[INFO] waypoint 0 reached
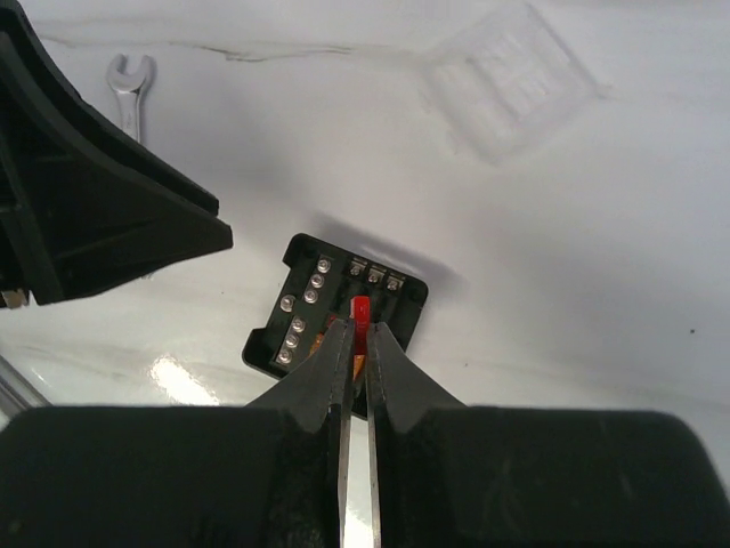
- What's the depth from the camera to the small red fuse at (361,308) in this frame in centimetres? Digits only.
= 14.3
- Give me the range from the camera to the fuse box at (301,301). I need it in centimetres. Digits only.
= 26.7
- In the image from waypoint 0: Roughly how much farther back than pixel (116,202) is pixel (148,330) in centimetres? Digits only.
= 12.4
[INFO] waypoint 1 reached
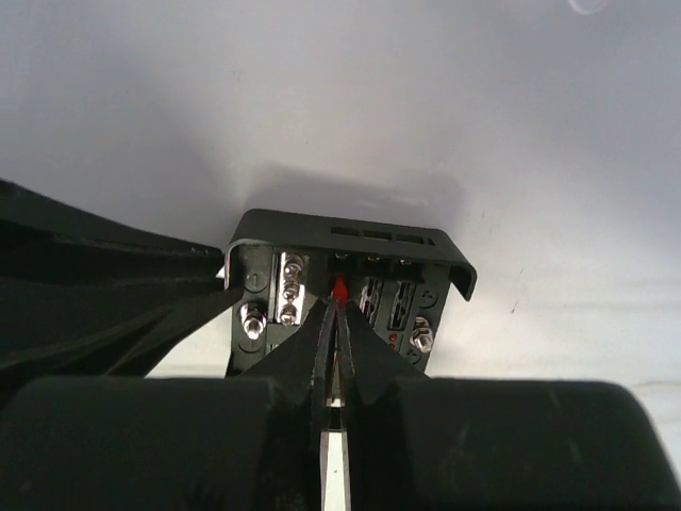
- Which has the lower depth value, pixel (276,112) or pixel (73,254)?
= pixel (73,254)
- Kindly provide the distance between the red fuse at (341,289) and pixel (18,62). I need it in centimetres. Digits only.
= 13.4
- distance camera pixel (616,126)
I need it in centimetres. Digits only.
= 15.9
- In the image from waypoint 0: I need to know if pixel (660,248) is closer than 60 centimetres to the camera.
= Yes
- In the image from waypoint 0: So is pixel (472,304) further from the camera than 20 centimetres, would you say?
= Yes
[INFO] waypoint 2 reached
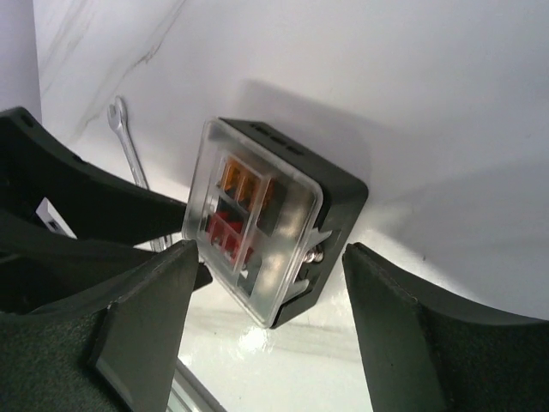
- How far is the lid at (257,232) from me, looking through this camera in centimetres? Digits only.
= 16.9
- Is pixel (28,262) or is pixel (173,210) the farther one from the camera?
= pixel (173,210)
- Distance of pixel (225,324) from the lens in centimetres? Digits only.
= 26.7
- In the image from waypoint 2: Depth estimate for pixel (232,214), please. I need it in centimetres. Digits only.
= 18.0
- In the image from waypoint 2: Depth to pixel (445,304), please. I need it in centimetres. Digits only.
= 8.0
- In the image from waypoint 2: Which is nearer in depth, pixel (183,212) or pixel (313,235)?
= pixel (313,235)
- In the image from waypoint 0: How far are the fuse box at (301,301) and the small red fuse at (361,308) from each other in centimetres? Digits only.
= 13.0
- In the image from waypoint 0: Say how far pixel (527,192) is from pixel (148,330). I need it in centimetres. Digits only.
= 26.9
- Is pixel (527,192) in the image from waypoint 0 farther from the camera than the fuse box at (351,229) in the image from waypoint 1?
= Yes
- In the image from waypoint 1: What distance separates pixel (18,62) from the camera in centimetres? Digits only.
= 13.9
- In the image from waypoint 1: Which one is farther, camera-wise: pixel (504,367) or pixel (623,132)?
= pixel (504,367)
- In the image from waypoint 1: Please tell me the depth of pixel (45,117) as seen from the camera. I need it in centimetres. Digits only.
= 14.7
